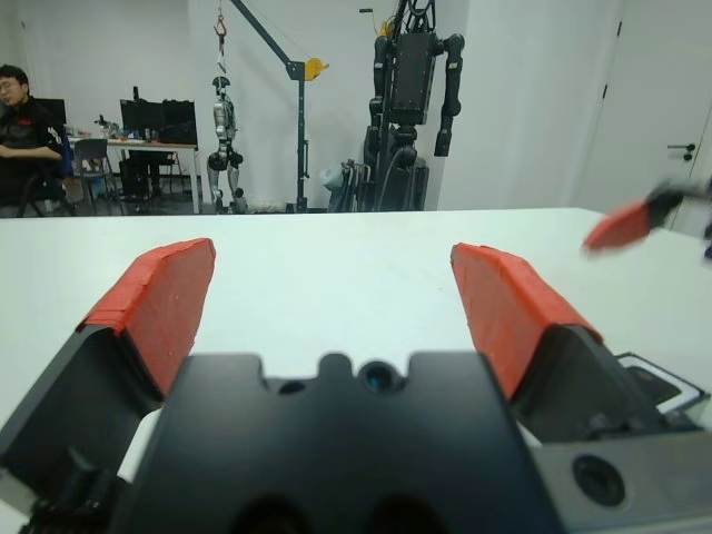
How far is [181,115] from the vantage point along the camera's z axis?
323.3 centimetres

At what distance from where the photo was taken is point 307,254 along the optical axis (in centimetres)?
46.8

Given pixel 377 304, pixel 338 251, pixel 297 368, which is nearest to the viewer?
pixel 297 368

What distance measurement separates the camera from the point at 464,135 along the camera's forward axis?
2.723m

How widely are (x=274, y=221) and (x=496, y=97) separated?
276.3 cm

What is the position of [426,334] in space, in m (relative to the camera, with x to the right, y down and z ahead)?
(0.078, 0.046, 0.289)

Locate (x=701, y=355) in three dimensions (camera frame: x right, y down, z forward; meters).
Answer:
(0.311, 0.063, 0.274)

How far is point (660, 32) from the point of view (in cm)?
215.3

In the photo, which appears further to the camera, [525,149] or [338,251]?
[525,149]

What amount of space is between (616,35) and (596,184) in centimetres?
112.8

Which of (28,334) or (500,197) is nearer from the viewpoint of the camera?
(28,334)

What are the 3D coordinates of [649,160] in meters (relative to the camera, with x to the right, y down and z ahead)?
(2.261, -0.870, 2.363)

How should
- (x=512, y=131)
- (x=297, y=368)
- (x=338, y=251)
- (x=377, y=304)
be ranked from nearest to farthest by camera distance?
1. (x=297, y=368)
2. (x=377, y=304)
3. (x=338, y=251)
4. (x=512, y=131)

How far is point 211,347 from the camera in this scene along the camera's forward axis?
255 millimetres

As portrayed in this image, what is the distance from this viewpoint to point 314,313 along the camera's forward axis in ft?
1.033

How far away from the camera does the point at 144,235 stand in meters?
0.511

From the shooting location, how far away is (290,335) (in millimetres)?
277

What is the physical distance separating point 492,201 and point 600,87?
46.72 inches

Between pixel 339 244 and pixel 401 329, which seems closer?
pixel 401 329

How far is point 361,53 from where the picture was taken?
9.712 feet

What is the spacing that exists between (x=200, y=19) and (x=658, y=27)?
11.177 ft

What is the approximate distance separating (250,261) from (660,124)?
319.1cm

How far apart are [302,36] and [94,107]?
2211mm
